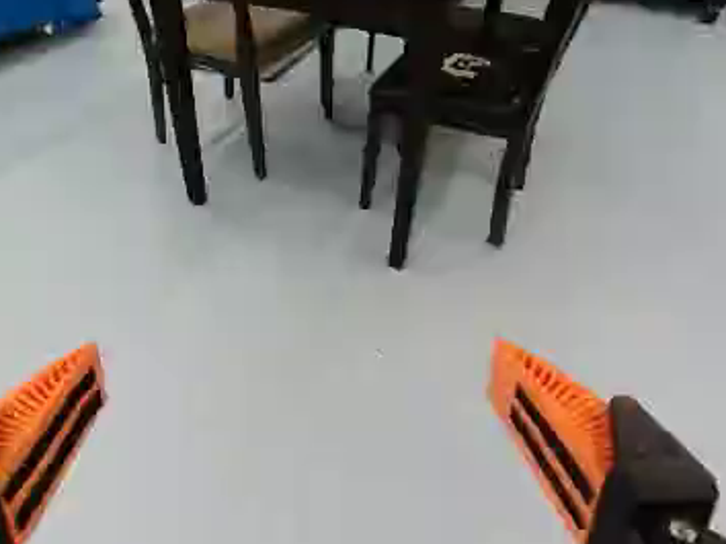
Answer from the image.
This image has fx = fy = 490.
- depth to point [392, 532]: 3 ft
- distance camera to point [489, 333]: 4 ft
- point [331, 347] depth (from camera): 4 ft
- point [622, 352] observed depth: 4 ft
- point [281, 46] camera distance: 5 ft
- point [109, 198] distance from lens: 5 ft
